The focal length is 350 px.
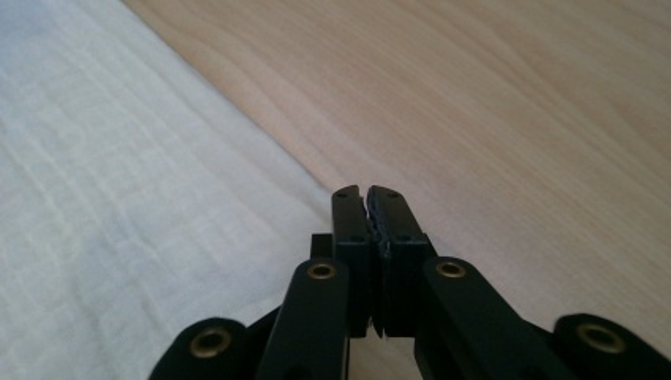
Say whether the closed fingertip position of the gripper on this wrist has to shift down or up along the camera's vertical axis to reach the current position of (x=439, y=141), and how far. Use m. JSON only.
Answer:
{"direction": "up", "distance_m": 0.026}

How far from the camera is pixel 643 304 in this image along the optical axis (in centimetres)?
11.6

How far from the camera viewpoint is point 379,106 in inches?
5.89

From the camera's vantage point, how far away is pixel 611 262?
0.401 ft

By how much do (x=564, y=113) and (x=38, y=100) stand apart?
0.750 feet

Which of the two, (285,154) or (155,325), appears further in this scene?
(285,154)

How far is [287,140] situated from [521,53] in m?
0.122

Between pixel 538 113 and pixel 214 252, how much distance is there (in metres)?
0.146

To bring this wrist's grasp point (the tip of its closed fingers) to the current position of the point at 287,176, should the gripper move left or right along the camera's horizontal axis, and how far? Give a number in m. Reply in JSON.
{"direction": "left", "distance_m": 0.027}

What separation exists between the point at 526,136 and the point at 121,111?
0.172 metres

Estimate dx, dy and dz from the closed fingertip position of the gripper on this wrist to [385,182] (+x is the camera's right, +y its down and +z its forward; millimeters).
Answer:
(11, -9, 21)

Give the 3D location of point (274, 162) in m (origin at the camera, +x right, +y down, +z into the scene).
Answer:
(-0.024, -0.011, 0.136)

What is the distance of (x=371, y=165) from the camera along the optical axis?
13.7cm

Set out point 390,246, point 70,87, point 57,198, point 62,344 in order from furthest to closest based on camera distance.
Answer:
point 70,87
point 57,198
point 62,344
point 390,246

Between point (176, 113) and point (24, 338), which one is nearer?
point (24, 338)

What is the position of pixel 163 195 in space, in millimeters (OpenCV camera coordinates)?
(-64, 2, 129)

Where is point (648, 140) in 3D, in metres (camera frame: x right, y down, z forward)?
(0.134, -0.021, 0.146)

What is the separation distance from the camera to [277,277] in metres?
0.117

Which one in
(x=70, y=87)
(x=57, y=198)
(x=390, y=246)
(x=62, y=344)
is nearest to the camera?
(x=390, y=246)

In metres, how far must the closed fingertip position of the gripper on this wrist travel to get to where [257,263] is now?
0.041

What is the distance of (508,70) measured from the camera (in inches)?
6.35

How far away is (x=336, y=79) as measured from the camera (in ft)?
0.512

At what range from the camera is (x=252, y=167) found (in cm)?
13.5

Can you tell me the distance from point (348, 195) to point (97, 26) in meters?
0.162

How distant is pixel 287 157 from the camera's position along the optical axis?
137mm

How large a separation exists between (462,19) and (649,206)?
118 mm

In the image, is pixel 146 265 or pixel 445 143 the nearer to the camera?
pixel 146 265
